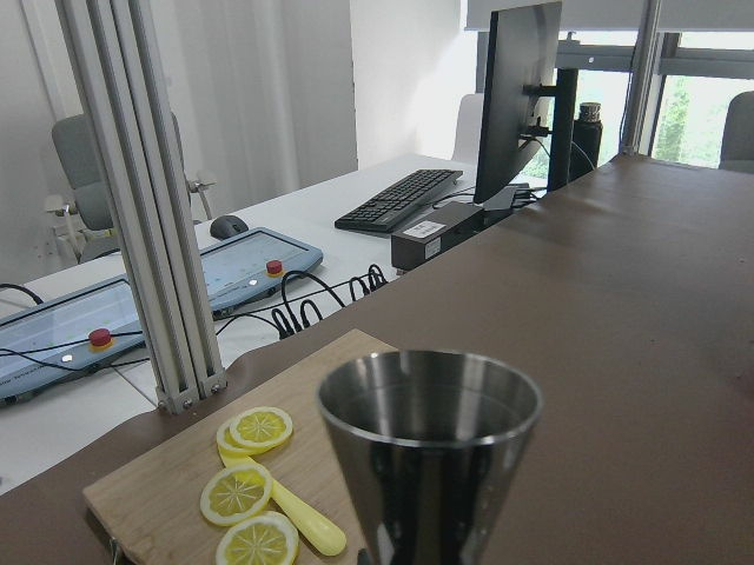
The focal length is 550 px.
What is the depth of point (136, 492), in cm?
45.8
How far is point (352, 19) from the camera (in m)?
2.21
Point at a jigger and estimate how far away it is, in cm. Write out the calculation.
Position in the image: (441, 485)
Edges: (337, 457), (520, 457)
Size in pixels = 520 - 337 = 183 px
Real size: about 6.4 cm
Depth = focal length * real size / size in pixels = 550 * 6.4 / 183 = 19.2 cm
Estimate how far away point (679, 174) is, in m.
1.20
